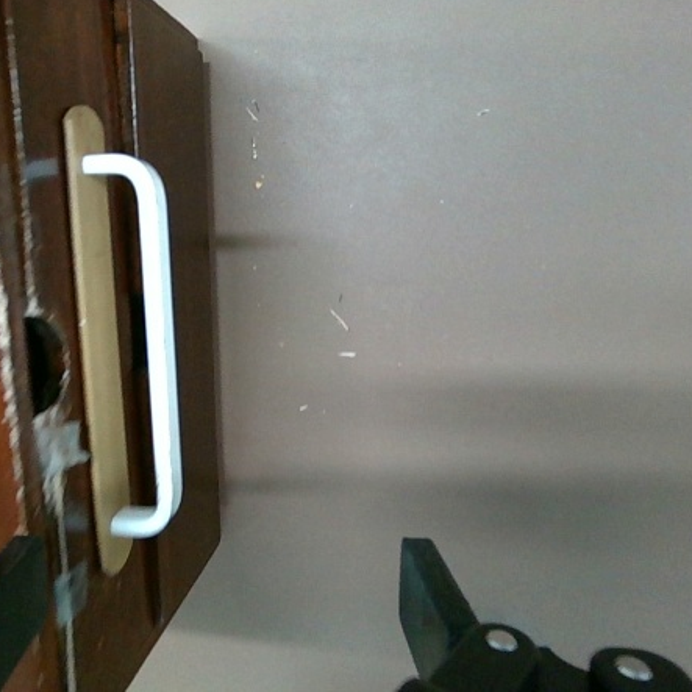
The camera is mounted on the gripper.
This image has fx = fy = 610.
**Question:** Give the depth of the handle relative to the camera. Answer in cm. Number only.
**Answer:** 26.4

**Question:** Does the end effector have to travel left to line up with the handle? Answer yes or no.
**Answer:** Yes

